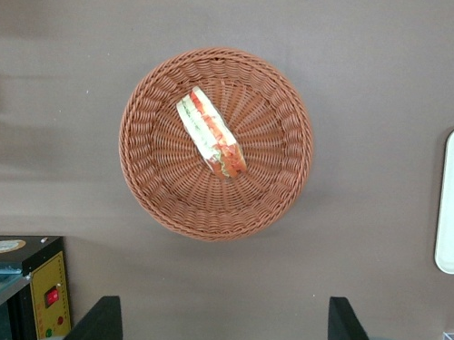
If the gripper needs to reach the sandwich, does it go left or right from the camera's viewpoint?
left

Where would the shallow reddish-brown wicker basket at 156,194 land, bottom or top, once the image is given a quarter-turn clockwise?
top

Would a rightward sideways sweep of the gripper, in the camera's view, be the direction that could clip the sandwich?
no

